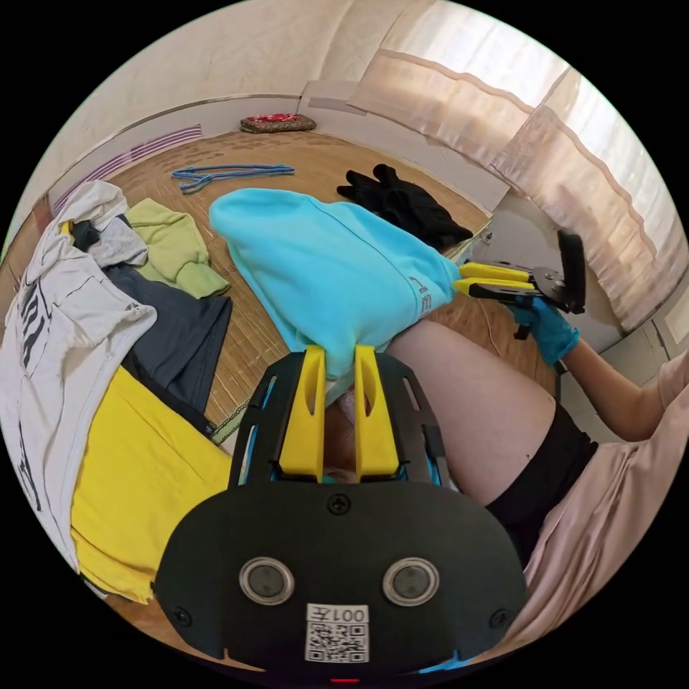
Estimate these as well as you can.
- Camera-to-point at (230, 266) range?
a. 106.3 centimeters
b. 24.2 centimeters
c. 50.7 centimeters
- b. 24.2 centimeters
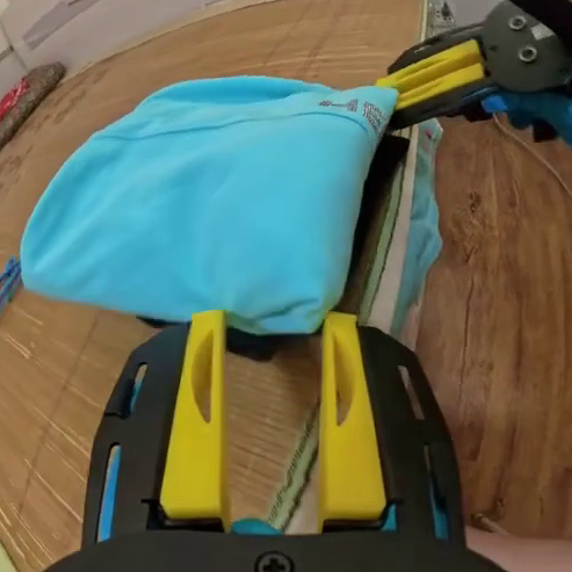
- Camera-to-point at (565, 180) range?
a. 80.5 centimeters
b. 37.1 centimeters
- a. 80.5 centimeters
